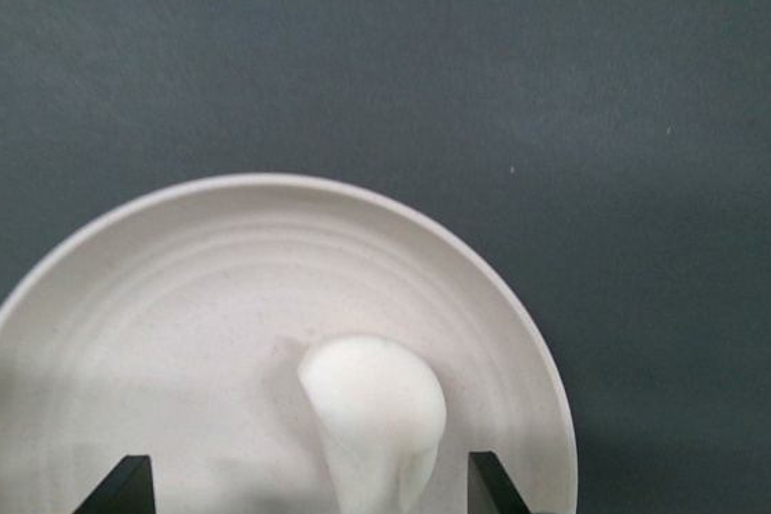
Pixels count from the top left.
Tell me the up/down offset of the plate at pixel (148, 361) relative to the end effector's line of sight in the wrist image.
[1] down: 3.4 cm
[2] up: 3.4 cm
2
To aim straight at the bun at pixel (372, 436), how far up or down in the gripper frame should the gripper travel?
Up: 0.9 cm
How far past the fingertips, in the pointing direction, is the plate at pixel (148, 361)?
[1] 2.5 cm
[2] 4.1 cm
1
